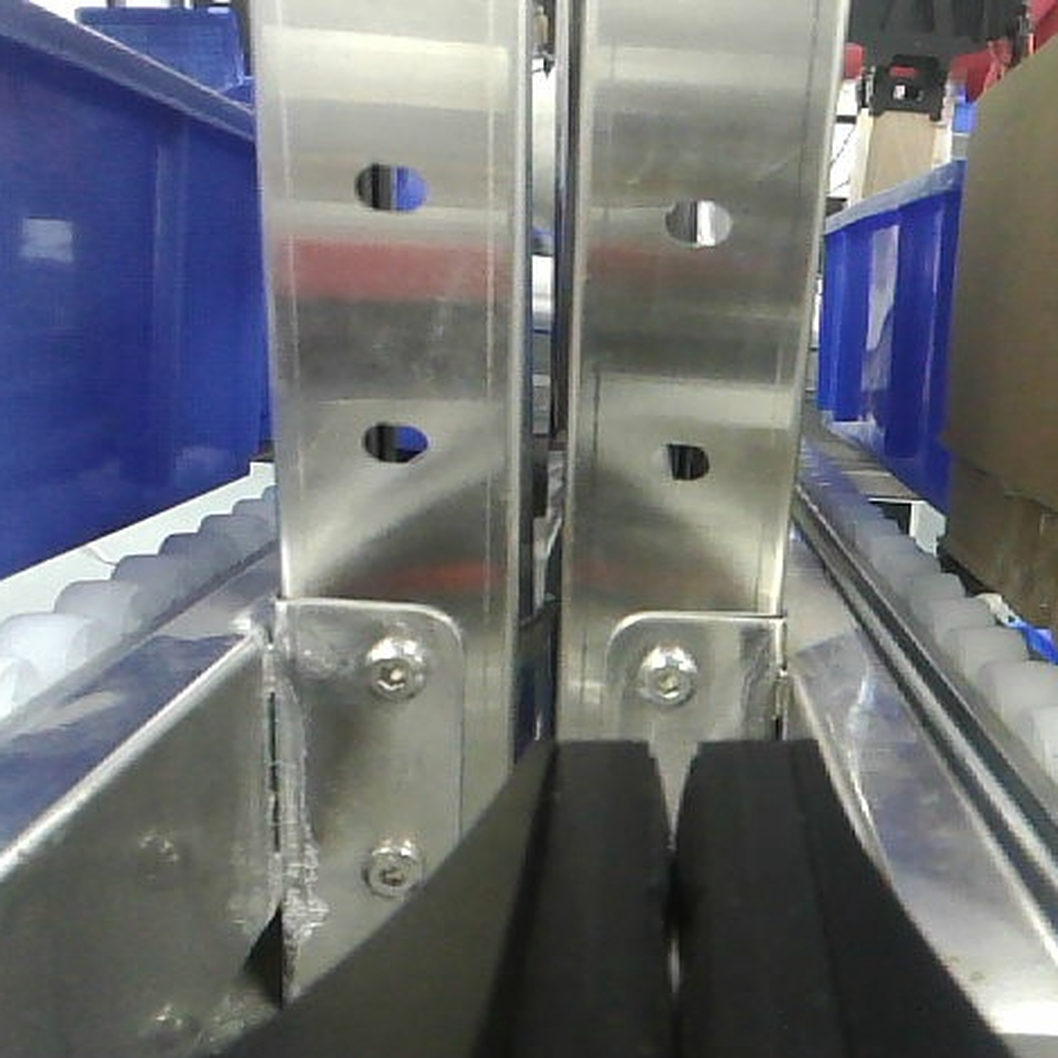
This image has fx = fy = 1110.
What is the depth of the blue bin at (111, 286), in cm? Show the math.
True span ≈ 16.5 cm
Edge pixels: (111, 43), (111, 529)
Apparent span = 529 - 43 = 486 px
Depth = focal length * true span / apparent span = 1110 * 16.5 / 486 = 37.7 cm
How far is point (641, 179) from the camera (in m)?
0.21
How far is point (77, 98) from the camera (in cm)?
35.8
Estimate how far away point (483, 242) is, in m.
0.21
